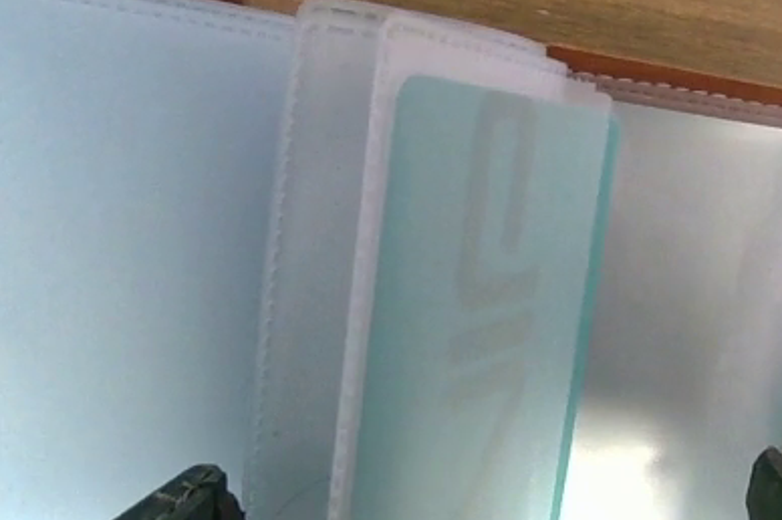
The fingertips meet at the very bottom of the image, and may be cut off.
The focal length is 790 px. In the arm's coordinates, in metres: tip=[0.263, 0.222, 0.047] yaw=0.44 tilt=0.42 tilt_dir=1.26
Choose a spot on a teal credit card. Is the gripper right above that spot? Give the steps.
Teal credit card: at (494, 196)
Spot straight below the gripper: (474, 470)
Error right in the picture ≈ 0.003 m
Error up in the picture ≈ 0.037 m
Picture right, in the arm's axes = (cos(yaw), sin(yaw)) = (cos(0.44), sin(0.44)) = (0.905, 0.426)
Picture up, in the arm's axes = (-sin(yaw), cos(yaw)) = (-0.426, 0.905)
Move = error right · picture right + error up · picture up = 0.003 · (0.905, 0.426) + 0.037 · (-0.426, 0.905) = (-0.013, 0.035) m
New position = tip + move = (0.263, 0.222) + (-0.013, 0.035) = (0.250, 0.257) m
Length of the move = √((-0.013)² + 0.035²) = 0.037 m
Lined up (within 0.02 m)? 0.037 ≥ 0.02, so no
